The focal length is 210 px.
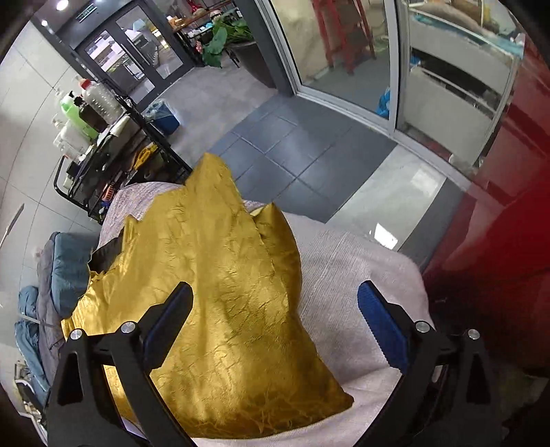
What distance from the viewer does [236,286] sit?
12.1 cm

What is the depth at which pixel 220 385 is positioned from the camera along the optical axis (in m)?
0.104

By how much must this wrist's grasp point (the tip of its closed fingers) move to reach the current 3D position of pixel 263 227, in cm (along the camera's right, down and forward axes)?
(-0.9, -3.4, 2.6)

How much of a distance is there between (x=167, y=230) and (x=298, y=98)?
1575 mm

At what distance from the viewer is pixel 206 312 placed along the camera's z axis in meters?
0.131

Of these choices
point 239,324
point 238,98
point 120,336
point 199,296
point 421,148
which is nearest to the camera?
point 120,336

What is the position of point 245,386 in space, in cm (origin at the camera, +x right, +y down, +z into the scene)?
(-1.7, 9.6, 9.6)

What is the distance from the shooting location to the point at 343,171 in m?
1.038

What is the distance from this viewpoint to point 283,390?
0.091 m

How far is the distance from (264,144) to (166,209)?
4.103 feet

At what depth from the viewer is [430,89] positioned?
594 millimetres

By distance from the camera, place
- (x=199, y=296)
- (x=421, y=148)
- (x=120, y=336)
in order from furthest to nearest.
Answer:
(x=421, y=148)
(x=199, y=296)
(x=120, y=336)

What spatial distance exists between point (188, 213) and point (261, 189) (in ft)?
3.363

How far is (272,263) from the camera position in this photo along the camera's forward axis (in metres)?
0.127

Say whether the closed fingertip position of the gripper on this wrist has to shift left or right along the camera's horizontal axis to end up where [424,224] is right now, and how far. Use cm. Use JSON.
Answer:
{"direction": "right", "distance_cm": 68.8}

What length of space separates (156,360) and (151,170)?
66.7cm

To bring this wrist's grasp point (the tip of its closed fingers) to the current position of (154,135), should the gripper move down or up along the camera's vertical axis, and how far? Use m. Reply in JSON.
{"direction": "up", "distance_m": 0.305}

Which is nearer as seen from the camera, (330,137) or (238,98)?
(330,137)

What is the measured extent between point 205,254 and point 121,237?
24.7 cm

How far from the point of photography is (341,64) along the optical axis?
1297 mm

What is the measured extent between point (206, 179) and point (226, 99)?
2232mm

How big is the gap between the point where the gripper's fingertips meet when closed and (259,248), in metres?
0.024

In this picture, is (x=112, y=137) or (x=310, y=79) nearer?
(x=112, y=137)

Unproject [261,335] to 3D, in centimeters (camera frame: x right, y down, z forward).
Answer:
(-0.7, 6.1, 10.5)

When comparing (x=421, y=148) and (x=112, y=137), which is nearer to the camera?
(x=112, y=137)

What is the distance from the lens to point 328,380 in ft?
0.324

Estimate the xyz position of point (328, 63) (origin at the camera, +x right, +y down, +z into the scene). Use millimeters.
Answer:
(442, -1284, 1304)
